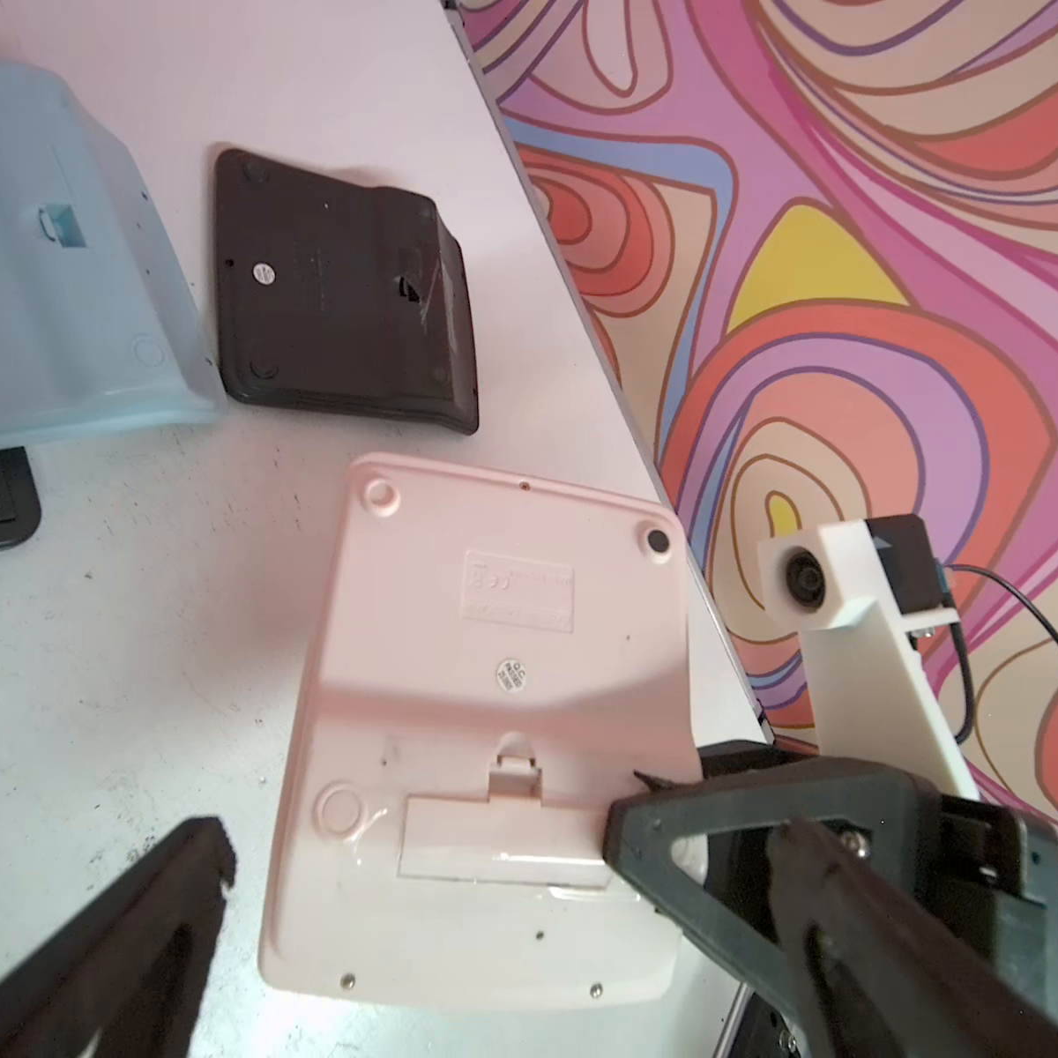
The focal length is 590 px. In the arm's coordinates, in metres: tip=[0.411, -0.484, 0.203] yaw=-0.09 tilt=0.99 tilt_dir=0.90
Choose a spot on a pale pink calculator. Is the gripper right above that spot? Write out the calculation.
Pale pink calculator: at (488, 695)
Where the gripper would land: (332, 812)
Error right in the picture ~ 0.034 m
Error up in the picture ~ 0.025 m
Picture right, in the arm's axes = (cos(yaw), sin(yaw)) = (cos(-0.09), sin(-0.09)) = (0.996, -0.090)
Picture up, in the arm's axes = (-sin(yaw), cos(yaw)) = (0.090, 0.996)
Move = error right * picture right + error up * picture up = 0.034 * (0.996, -0.090) + 0.025 * (0.090, 0.996) = (0.036, 0.022) m
Goal = tip + move = (0.411, -0.484) + (0.036, 0.022) = (0.447, -0.462) m
Distance to move = sqrt(0.036**2 + 0.022**2) = 0.042 m
Lined up (within 0.02 m)? 0.042 >= 0.02, so no
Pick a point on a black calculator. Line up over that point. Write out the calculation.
Black calculator: at (342, 292)
Where the gripper would land: (332, 812)
Error right in the picture ~ 0.032 m
Error up in the picture ~ 0.208 m
Picture right, in the arm's axes = (cos(yaw), sin(yaw)) = (cos(-0.09), sin(-0.09)) = (0.996, -0.090)
Picture up, in the arm's axes = (-sin(yaw), cos(yaw)) = (0.090, 0.996)
Move = error right * picture right + error up * picture up = 0.032 * (0.996, -0.090) + 0.208 * (0.090, 0.996) = (0.051, 0.204) m
Goal = tip + move = (0.411, -0.484) + (0.051, 0.204) = (0.462, -0.280) m
Distance to move = sqrt(0.051**2 + 0.204**2) = 0.210 m
Lined up to begin with (within 0.02 m)? 0.210 >= 0.02, so no
